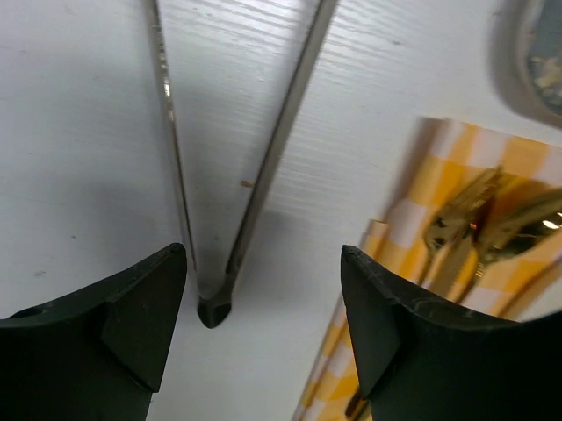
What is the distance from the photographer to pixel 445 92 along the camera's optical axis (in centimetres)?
17.9

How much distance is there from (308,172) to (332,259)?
0.192 ft

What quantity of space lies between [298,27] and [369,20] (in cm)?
3.4

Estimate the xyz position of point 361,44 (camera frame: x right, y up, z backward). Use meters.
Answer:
(0.041, 0.081, -0.162)

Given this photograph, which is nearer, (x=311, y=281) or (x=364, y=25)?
(x=364, y=25)

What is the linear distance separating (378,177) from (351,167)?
0.68 inches

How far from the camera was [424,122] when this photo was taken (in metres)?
0.184

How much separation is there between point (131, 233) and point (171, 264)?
0.064 metres

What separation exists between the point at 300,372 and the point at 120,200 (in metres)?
0.170

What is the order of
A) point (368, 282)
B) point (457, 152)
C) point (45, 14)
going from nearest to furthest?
point (368, 282) → point (45, 14) → point (457, 152)

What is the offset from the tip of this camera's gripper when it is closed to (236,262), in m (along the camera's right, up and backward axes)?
(-0.016, -0.011, -0.050)

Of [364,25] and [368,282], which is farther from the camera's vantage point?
[364,25]

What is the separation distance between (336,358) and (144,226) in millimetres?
151

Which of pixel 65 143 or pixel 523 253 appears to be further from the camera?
pixel 523 253

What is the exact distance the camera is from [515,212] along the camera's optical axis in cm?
19.9

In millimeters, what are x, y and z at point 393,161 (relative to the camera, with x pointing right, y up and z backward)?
(66, 29, -190)

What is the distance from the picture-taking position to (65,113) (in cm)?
15.2

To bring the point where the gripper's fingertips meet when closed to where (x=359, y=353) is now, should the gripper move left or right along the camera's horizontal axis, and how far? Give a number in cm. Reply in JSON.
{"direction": "right", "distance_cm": 3.4}

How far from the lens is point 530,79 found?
18.2cm

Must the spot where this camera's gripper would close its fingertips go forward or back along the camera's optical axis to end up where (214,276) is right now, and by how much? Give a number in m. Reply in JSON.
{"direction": "forward", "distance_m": 0.052}

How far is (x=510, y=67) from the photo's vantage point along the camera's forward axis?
0.179 metres

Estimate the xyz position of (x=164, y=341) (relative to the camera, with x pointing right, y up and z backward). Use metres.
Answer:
(-0.039, -0.046, -0.123)

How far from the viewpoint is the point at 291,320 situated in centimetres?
22.4

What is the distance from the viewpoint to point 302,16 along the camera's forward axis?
0.153 metres

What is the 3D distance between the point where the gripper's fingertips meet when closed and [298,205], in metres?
0.051

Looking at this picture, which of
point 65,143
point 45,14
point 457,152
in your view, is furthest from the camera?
point 457,152

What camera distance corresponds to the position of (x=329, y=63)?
6.44 inches
